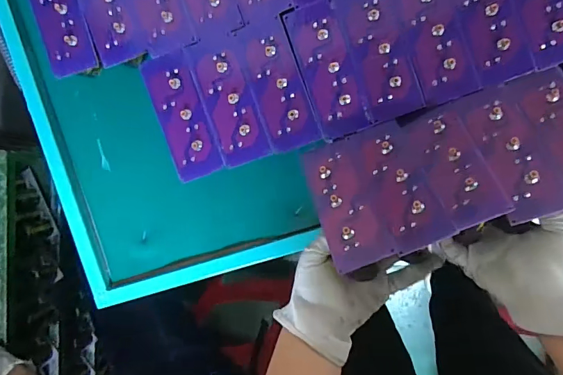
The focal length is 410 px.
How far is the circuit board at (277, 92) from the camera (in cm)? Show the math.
Opposite edges: (254, 23), (298, 147)
True size ≈ 13.9 cm
Apparent size = sqrt((298 - 254)^2 + (147 - 23)^2) = 132 px
Distance from the camera = focal length * true size / apparent size = 410 * 13.9 / 132 = 43.2 cm
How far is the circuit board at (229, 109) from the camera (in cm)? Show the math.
Opposite edges: (207, 34), (251, 161)
True size ≈ 14.4 cm
Apparent size = sqrt((251 - 207)^2 + (161 - 34)^2) = 134 px
Distance from the camera = focal length * true size / apparent size = 410 * 14.4 / 134 = 44.1 cm
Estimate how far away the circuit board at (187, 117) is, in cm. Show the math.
Opposite edges: (160, 56), (204, 176)
True size ≈ 13.9 cm
Apparent size = sqrt((204 - 160)^2 + (176 - 56)^2) = 128 px
Distance from the camera = focal length * true size / apparent size = 410 * 13.9 / 128 = 44.5 cm
